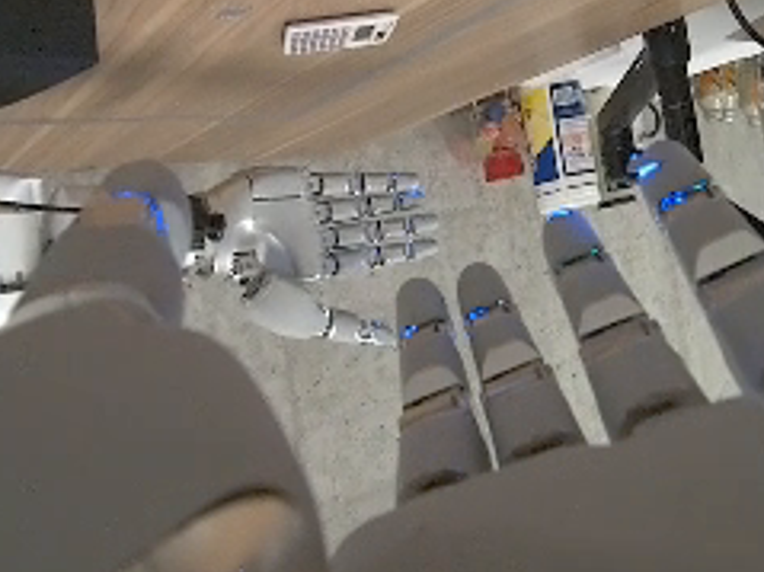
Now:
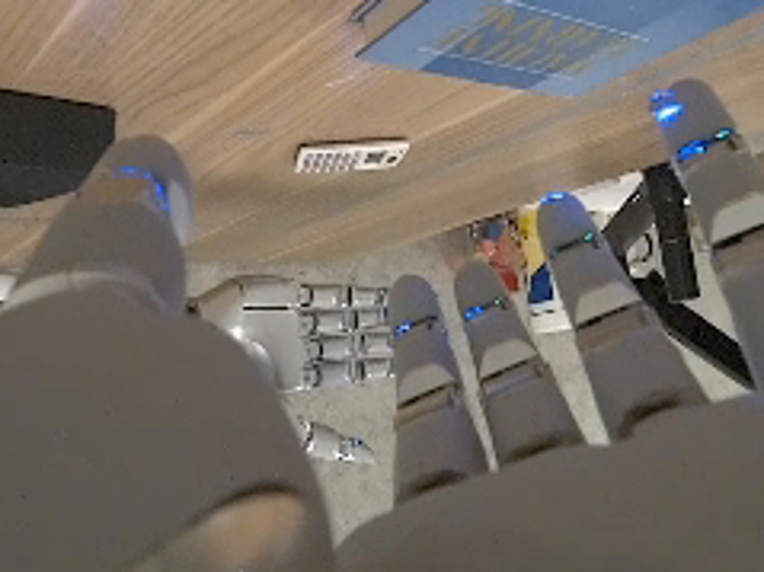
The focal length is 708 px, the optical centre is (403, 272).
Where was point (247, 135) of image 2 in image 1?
[231, 15]
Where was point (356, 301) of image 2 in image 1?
[369, 188]
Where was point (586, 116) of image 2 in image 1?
out of view
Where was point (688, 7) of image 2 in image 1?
out of view
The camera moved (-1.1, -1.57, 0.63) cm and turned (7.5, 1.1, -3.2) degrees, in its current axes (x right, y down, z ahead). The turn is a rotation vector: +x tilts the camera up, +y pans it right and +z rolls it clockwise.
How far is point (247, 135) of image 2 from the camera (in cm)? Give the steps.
Match in image 1: (231, 15)
Lens distortion: small, but non-square pixels can throw off triangulation
Estimated depth: about 49.3 cm
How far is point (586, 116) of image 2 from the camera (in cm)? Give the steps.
Match in image 1: out of view, so can't triangulate
Estimated depth: about 56.0 cm
